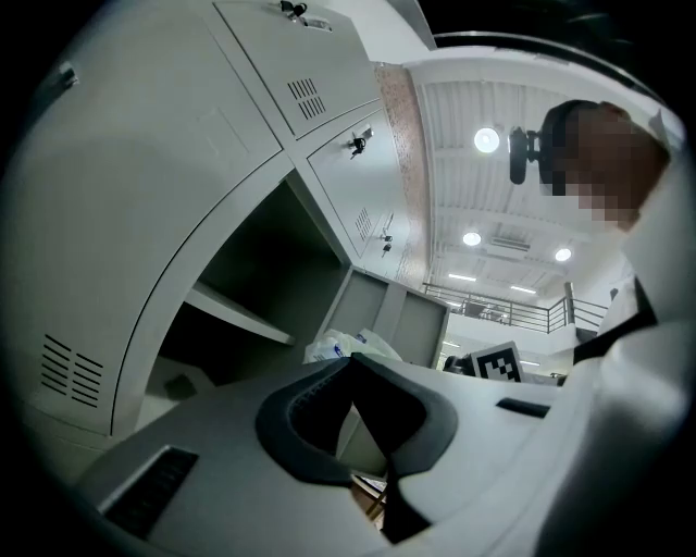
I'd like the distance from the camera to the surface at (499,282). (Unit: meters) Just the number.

4.458

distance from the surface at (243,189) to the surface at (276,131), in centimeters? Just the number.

9.8

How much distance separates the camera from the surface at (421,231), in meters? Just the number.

3.458

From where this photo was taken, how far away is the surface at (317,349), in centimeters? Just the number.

18.8

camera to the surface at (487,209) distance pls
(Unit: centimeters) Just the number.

330.9

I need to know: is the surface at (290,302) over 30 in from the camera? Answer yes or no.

No.

